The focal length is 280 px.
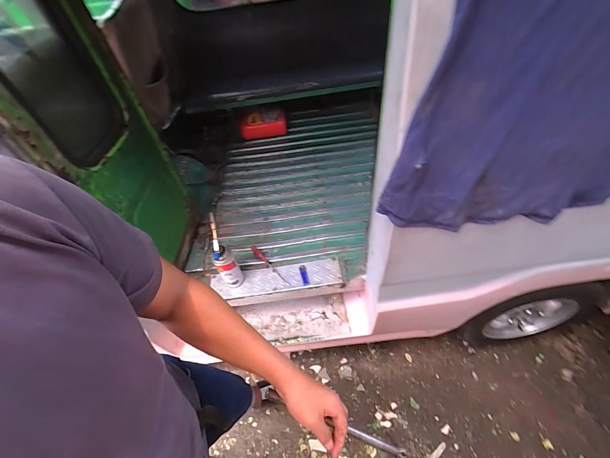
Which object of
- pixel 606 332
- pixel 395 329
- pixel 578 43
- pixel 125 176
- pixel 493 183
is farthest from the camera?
pixel 606 332

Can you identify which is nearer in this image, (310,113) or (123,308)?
(123,308)

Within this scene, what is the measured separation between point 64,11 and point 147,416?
839mm

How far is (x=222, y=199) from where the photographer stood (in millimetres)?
1255

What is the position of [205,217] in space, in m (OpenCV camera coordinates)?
(-0.416, -0.048, 1.175)

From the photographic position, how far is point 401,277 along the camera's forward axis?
0.709 metres

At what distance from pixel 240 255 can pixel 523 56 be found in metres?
0.929

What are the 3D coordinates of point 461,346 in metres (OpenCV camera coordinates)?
(0.710, 0.534, 1.272)

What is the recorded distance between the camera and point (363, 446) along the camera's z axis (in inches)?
42.12

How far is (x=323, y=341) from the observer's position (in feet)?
3.430

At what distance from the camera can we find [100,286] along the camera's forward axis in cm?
23.2

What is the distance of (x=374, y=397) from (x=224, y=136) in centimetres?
146.7

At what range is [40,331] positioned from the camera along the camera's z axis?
0.176 metres

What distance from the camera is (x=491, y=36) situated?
1.138 ft

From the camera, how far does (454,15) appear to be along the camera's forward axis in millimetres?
341

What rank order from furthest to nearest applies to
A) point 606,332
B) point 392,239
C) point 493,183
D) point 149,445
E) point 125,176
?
1. point 606,332
2. point 125,176
3. point 392,239
4. point 493,183
5. point 149,445

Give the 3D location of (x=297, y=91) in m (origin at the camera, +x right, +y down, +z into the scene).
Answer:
(-0.034, -0.634, 1.295)

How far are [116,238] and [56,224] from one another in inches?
2.87

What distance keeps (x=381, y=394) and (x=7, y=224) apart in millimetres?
1310

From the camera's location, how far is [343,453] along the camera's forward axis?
105.9 cm

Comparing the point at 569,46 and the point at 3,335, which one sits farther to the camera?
the point at 569,46

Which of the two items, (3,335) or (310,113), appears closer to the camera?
(3,335)

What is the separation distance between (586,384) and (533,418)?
0.298m
